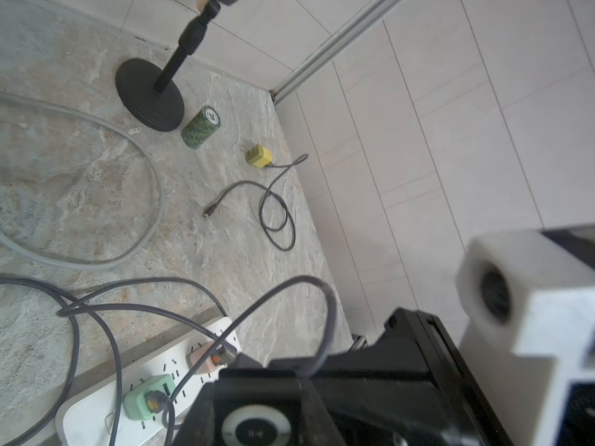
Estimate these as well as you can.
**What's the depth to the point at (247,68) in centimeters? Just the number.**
66.5

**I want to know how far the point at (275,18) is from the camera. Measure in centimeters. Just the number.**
57.3

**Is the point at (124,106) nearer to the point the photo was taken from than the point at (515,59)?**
yep

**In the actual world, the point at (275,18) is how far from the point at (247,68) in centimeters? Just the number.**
12.7

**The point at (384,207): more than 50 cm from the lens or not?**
yep

